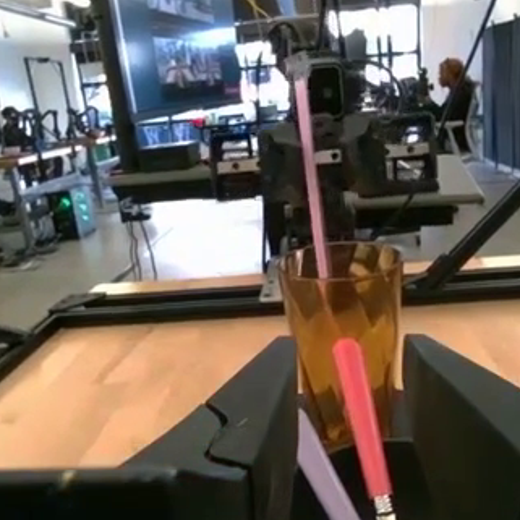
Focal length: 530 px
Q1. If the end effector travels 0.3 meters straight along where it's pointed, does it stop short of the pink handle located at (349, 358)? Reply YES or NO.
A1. NO

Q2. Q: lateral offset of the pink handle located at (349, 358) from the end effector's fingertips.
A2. Taken left-right from the claw, the pink handle located at (349, 358) is located 0.021 meters to the right.

